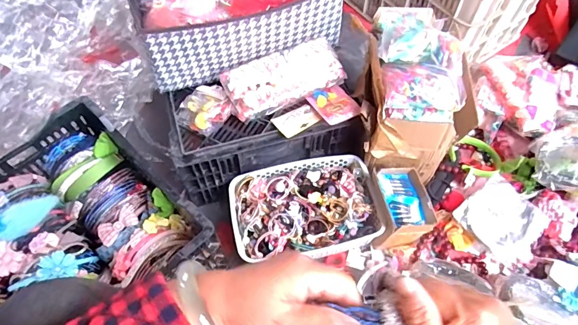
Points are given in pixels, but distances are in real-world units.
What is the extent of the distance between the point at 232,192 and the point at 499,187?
0.564 meters

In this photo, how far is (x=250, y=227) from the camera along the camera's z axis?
0.756m

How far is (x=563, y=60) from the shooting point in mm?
1086

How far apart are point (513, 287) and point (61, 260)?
2.628ft

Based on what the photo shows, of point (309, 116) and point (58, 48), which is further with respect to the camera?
point (58, 48)

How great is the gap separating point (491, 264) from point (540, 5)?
31.96 inches

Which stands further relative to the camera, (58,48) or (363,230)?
(58,48)

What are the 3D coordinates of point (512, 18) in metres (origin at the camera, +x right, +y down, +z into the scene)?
(0.614, -0.398, 1.072)

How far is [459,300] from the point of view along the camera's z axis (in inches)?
10.36

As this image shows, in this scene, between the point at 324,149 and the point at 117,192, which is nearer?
the point at 117,192

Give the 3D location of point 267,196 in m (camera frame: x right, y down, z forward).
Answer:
(-0.043, 0.070, 0.798)

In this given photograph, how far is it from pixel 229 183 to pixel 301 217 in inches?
6.70

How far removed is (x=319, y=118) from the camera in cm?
78.6

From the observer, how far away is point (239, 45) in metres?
0.745

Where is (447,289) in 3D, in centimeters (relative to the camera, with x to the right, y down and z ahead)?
(11.0, 8.8, 27.1)

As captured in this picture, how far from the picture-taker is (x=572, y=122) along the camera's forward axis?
95.2 centimetres

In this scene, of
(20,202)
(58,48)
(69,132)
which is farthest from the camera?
(58,48)

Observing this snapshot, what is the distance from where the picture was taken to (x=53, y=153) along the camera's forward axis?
0.765m

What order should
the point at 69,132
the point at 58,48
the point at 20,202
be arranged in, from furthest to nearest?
the point at 58,48 → the point at 69,132 → the point at 20,202

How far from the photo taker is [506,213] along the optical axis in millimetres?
826

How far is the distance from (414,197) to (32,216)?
717mm

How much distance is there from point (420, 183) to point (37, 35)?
3.503 ft

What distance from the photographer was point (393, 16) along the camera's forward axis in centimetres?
81.3
